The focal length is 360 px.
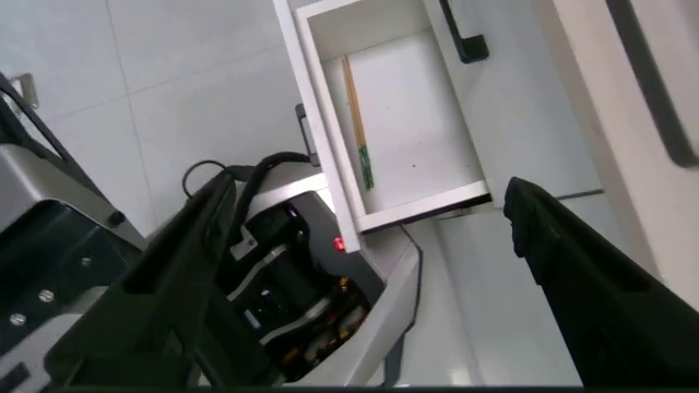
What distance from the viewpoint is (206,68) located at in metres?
1.040

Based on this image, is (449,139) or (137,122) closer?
(449,139)

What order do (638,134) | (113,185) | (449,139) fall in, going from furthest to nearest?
(113,185) > (449,139) > (638,134)

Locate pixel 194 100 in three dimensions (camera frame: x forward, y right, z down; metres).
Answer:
(1.033, -0.440, -0.278)

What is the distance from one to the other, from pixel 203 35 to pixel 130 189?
1.637ft

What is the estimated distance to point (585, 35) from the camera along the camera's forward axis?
18.2cm

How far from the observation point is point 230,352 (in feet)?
1.052

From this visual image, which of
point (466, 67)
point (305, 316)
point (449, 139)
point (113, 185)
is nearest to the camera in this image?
point (466, 67)

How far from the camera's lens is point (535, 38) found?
0.764 ft

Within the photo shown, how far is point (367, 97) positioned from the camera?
591 mm

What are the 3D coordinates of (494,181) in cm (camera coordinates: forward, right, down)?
(39.1, 16.1, -1.7)

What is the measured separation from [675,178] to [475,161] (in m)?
0.374

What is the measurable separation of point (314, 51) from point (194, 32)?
757mm

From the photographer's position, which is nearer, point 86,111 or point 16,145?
point 16,145

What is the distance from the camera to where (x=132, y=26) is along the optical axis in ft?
3.548

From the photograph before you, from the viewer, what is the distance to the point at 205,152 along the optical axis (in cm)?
101.4

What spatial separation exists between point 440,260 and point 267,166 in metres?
0.468

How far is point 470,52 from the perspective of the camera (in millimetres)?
313

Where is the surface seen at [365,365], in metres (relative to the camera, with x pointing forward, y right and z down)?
(0.706, 0.036, 0.333)

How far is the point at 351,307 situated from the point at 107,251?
0.617m

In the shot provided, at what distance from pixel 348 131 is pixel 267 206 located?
257 millimetres

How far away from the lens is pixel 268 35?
1.028 metres

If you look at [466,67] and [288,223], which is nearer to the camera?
[466,67]
